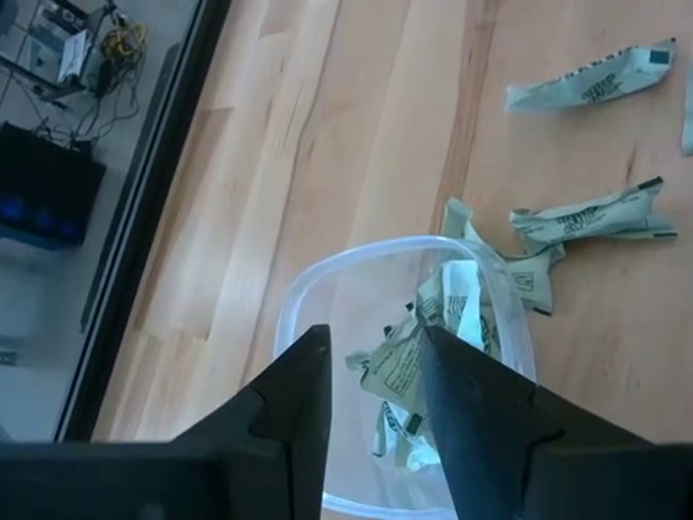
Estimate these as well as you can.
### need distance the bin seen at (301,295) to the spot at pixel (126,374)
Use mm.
218mm

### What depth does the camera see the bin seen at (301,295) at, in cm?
17.5cm

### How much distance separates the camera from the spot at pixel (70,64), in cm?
269.4cm

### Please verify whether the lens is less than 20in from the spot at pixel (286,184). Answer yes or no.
yes

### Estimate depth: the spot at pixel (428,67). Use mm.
241mm

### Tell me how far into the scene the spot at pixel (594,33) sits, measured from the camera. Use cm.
19.4cm

